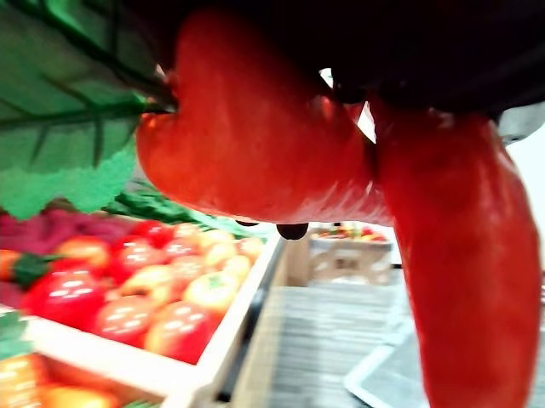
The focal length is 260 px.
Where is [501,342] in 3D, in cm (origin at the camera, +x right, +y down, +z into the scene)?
(7.1, 4.2, 8.2)

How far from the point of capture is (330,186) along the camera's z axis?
81 millimetres

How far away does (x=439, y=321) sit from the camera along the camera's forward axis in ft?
0.281

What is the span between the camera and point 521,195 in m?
0.076

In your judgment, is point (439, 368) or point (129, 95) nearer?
point (129, 95)

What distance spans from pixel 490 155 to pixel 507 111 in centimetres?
1.6

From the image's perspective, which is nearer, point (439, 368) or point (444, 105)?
point (444, 105)

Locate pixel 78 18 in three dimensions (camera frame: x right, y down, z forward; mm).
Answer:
(-39, -38, 50)

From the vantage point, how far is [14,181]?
6.1cm

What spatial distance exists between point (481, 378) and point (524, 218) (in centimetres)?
5.3

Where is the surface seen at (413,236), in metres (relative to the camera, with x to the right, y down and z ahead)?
(0.045, 0.008, 0.086)

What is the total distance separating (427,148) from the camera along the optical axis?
2.96 inches

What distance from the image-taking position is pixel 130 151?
7.4 cm

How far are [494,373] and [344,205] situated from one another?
72 mm

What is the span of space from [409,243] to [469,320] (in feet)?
0.098

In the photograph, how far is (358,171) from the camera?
0.093 metres

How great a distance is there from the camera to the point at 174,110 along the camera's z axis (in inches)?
2.51

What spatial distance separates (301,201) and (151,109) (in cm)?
4.7

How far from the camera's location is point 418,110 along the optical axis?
0.073 meters
